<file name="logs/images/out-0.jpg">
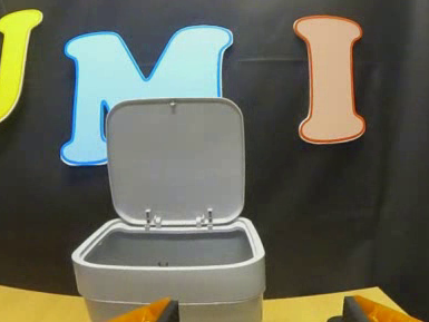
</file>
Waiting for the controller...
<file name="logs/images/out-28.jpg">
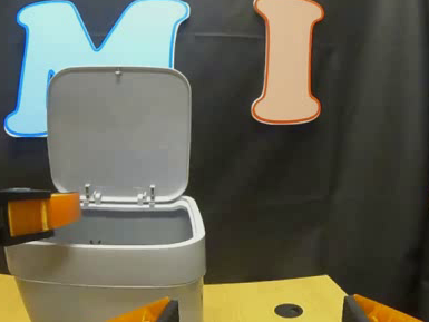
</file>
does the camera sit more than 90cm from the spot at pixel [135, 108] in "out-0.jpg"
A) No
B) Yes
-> A
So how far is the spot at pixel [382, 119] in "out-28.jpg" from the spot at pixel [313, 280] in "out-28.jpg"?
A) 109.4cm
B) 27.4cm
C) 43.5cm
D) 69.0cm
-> C
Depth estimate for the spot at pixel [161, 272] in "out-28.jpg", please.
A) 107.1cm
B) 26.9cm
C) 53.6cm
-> B
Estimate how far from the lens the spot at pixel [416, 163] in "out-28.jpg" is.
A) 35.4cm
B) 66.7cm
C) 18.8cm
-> B
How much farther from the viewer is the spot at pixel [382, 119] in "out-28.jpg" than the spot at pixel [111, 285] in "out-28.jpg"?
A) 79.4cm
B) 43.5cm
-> B
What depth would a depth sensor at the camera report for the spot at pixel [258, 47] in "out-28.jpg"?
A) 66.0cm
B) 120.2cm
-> A
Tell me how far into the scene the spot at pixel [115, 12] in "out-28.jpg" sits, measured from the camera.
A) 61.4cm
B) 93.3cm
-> A
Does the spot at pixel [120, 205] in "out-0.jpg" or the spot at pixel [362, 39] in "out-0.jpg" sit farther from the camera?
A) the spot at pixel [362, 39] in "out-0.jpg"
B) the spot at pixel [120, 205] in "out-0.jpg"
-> A
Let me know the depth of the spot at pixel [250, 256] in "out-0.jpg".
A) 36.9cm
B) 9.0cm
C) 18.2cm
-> A
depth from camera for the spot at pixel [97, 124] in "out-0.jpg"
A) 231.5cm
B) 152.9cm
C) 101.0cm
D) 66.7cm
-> D
